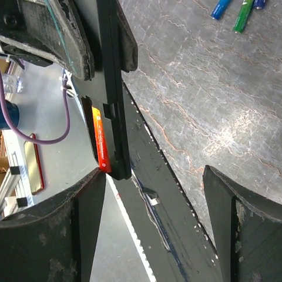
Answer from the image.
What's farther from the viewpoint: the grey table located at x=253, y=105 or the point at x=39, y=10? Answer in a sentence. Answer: Looking at the grey table located at x=253, y=105 and the point at x=39, y=10, the one further back is the grey table located at x=253, y=105.
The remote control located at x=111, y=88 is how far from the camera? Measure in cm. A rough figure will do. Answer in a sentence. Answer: The remote control located at x=111, y=88 is at a depth of 11 cm.
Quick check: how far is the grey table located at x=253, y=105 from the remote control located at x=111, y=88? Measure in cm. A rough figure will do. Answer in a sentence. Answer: distance from the grey table located at x=253, y=105 to the remote control located at x=111, y=88 is roughly 18 cm
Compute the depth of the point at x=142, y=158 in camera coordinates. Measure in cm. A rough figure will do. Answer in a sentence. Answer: The camera sees the point at x=142, y=158 at a depth of 35 cm.
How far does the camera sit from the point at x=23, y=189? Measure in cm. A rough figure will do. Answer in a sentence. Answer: From the lens, the point at x=23, y=189 is about 72 cm away.
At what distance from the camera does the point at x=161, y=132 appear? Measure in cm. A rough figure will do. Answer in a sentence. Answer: The estimated depth of the point at x=161, y=132 from the camera is 32 cm.
